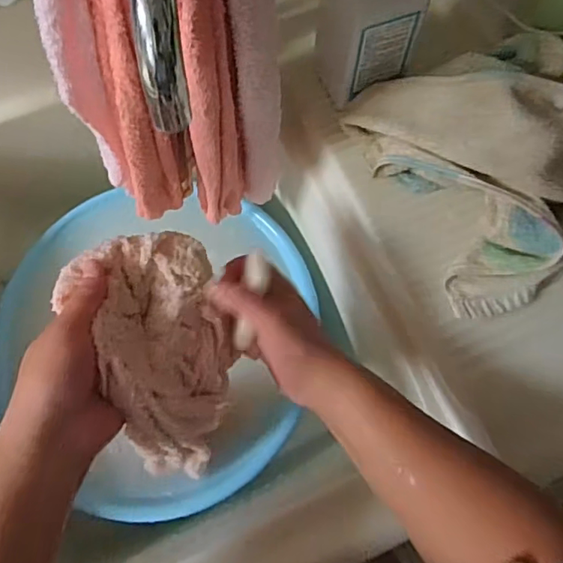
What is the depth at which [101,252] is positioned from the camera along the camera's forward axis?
1.240 ft

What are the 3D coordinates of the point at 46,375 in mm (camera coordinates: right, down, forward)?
(-138, 51, 324)

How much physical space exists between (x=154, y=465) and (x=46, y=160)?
1.183 ft

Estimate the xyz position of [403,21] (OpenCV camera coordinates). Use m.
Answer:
(0.106, -0.227, 0.434)

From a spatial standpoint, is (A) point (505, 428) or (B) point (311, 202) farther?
(B) point (311, 202)

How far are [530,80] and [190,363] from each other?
36.0 centimetres

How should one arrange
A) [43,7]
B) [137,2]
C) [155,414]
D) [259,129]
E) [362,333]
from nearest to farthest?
[137,2]
[43,7]
[155,414]
[259,129]
[362,333]

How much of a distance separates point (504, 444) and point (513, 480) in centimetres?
10.6

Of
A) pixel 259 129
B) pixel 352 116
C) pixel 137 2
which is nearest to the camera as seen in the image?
pixel 137 2

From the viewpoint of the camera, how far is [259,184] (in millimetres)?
548

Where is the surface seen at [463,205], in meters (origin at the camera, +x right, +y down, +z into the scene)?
(0.166, -0.075, 0.498)

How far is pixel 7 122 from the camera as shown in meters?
0.57

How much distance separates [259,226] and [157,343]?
278 mm

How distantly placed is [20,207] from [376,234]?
419 mm

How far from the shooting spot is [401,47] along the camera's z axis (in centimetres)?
46.2

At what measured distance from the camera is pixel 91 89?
345 millimetres

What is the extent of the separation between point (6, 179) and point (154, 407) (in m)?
0.38

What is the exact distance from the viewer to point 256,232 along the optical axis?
0.63 m

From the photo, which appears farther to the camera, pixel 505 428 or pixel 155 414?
pixel 505 428

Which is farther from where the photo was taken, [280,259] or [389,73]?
[280,259]

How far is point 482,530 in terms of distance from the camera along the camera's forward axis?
34.6 centimetres

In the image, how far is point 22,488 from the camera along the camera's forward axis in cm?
31.7

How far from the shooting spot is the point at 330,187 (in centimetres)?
54.3
